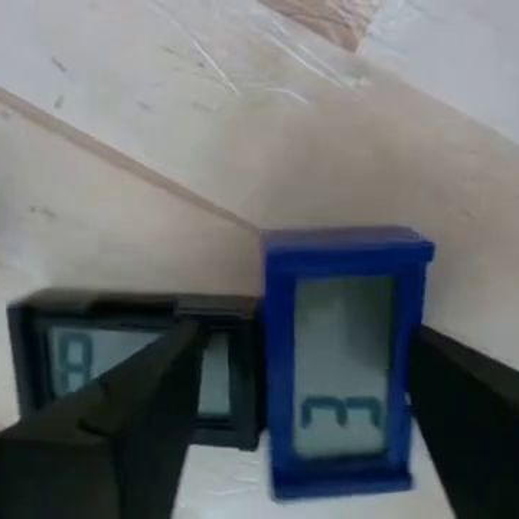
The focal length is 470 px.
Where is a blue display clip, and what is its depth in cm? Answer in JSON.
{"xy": [343, 273], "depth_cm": 8.8}
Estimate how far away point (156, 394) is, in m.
0.073
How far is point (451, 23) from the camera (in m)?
0.089
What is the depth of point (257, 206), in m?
0.104
